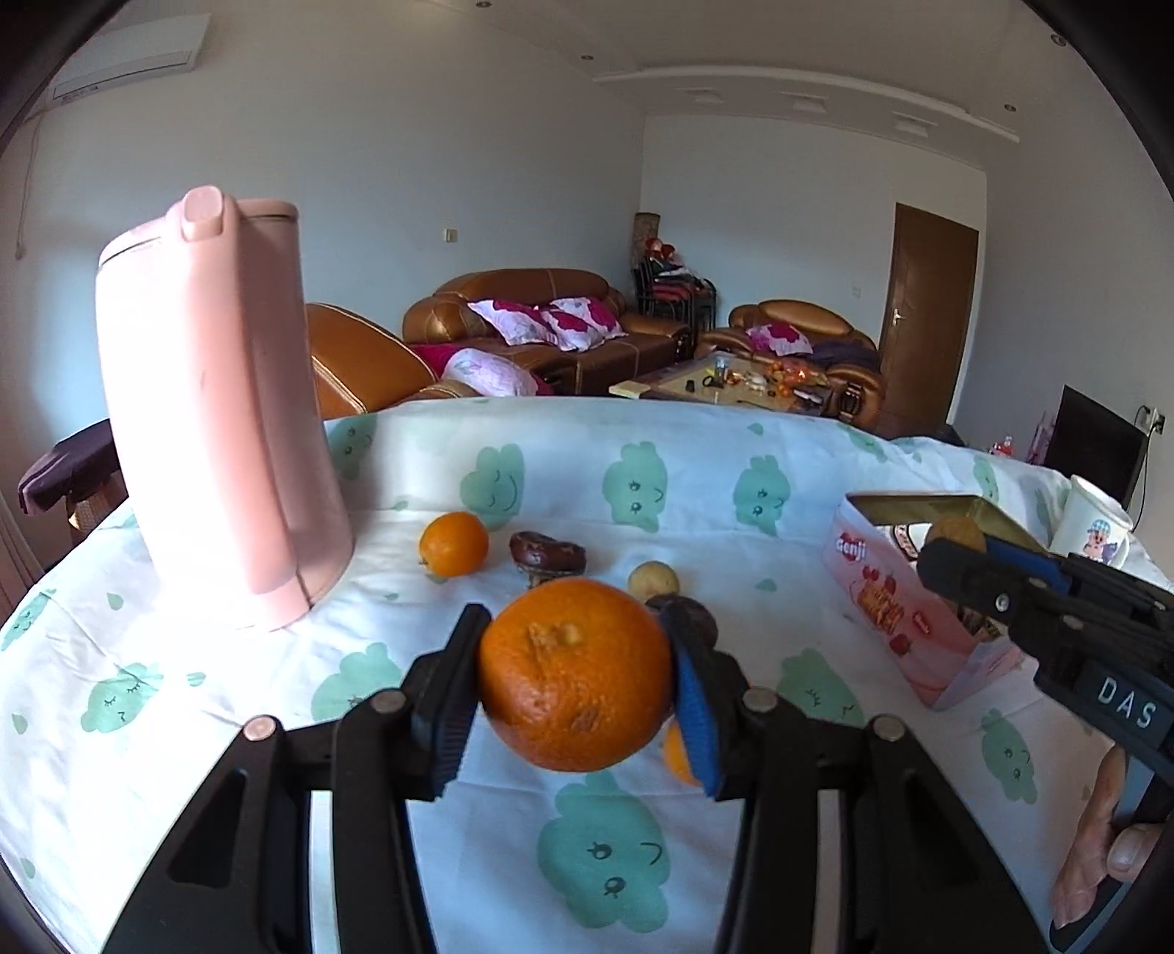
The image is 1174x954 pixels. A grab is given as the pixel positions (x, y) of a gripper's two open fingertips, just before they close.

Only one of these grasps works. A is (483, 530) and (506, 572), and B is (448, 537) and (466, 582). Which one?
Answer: B

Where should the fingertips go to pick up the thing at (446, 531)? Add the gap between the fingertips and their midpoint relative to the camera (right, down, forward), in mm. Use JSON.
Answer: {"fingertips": [[404, 561], [504, 543]], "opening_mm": 61, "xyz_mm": [-69, 29, 255]}

